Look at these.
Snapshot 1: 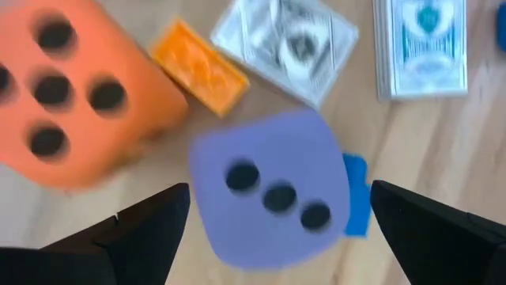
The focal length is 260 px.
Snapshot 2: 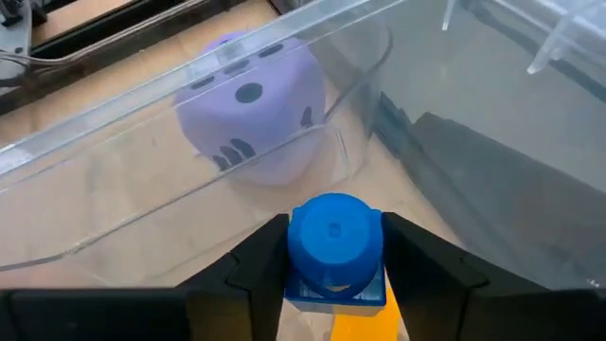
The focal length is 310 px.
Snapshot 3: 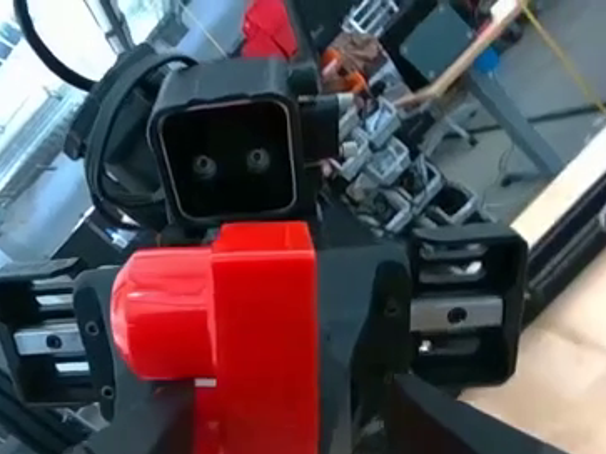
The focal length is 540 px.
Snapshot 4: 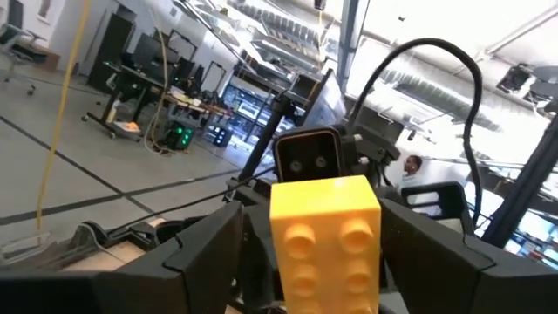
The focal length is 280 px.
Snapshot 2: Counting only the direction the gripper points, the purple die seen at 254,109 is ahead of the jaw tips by 72 mm.
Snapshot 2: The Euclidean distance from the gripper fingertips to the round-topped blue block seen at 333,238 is 30 mm.
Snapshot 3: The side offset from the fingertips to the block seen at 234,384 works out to 11 mm to the left.
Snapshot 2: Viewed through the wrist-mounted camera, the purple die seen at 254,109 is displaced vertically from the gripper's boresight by 29 mm up.
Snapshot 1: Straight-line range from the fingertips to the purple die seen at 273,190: 17 mm.
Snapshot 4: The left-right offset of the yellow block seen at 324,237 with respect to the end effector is 4 mm to the right.
